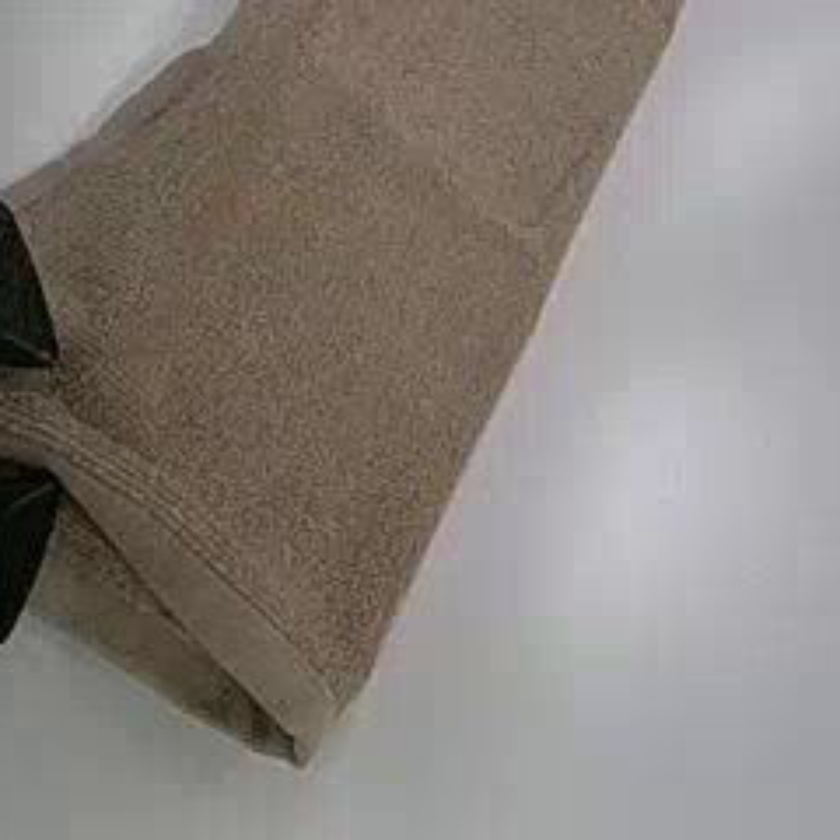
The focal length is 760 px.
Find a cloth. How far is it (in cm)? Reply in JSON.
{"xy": [299, 232], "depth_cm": 24.4}
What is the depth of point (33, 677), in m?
0.186
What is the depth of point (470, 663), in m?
0.239
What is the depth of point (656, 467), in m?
0.299
